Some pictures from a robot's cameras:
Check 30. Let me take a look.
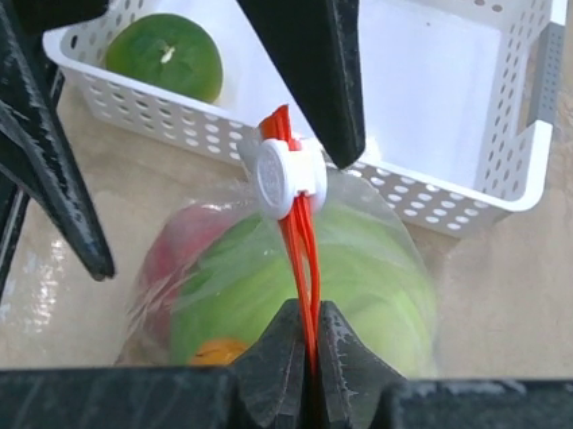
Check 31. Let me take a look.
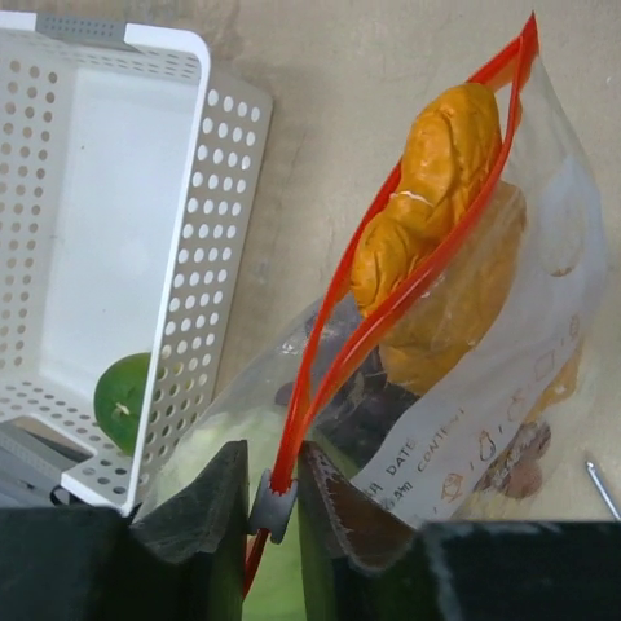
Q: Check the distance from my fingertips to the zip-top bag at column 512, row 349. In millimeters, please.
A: The gap is 85mm.
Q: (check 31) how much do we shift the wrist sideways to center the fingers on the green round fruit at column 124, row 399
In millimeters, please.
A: Should be 102mm to the left.
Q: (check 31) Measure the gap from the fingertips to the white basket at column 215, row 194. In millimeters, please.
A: approx 225mm
